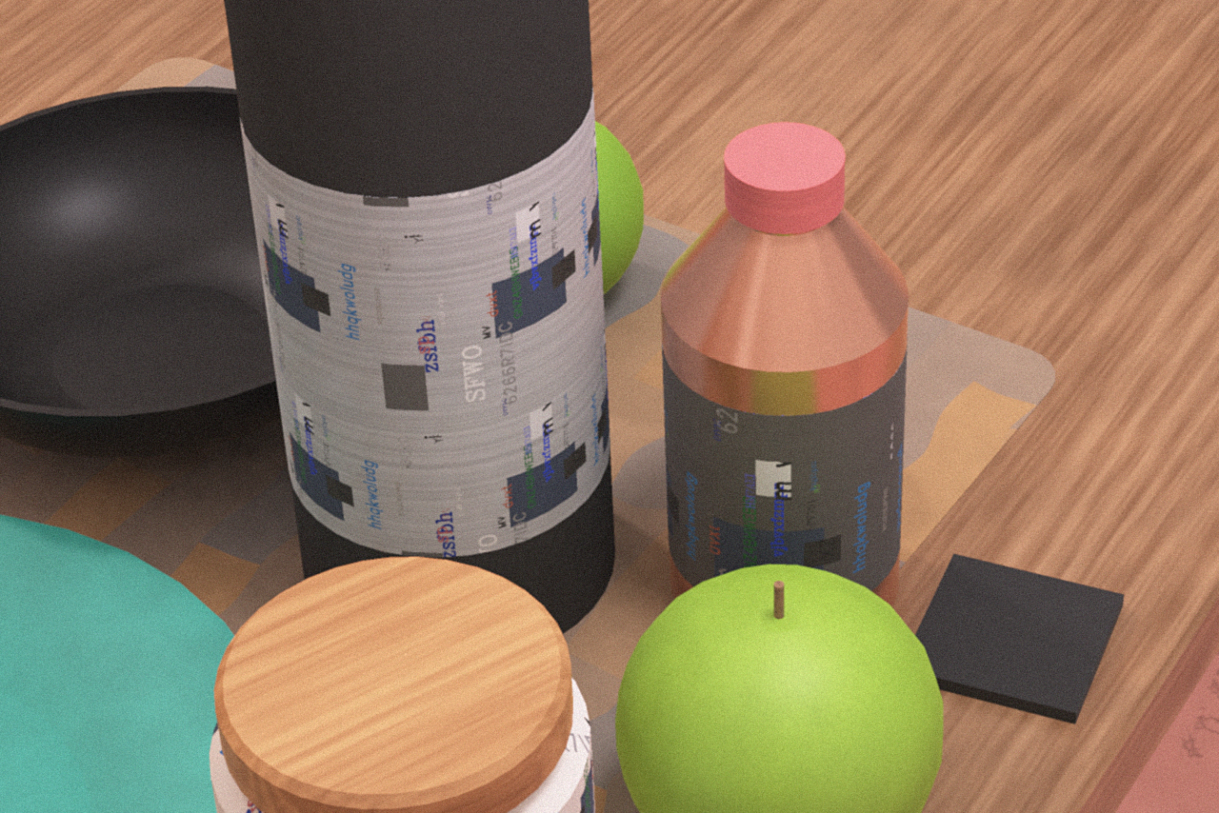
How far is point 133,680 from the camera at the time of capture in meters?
0.784

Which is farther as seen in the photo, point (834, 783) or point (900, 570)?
point (900, 570)

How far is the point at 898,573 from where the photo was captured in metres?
0.812

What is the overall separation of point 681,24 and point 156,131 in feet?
0.671

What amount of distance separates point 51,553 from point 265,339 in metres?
0.119

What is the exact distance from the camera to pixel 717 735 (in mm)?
689

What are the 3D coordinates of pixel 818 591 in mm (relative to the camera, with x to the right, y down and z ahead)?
(50, 45, 710)

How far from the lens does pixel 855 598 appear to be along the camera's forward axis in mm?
713

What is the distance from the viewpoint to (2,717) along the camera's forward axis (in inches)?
30.89

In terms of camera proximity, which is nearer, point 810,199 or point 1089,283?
point 810,199

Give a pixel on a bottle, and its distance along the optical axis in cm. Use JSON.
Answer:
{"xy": [785, 376], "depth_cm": 73.6}

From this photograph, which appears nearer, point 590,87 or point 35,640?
point 590,87

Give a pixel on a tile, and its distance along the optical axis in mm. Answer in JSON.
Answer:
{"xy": [1017, 637], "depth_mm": 794}

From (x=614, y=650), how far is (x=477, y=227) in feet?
0.481

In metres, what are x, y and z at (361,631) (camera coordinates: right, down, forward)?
(-0.051, 0.046, 0.602)

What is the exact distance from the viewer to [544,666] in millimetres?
592

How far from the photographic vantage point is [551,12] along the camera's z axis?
27.19 inches

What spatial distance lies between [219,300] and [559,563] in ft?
0.616

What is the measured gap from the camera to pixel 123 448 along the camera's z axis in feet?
2.725
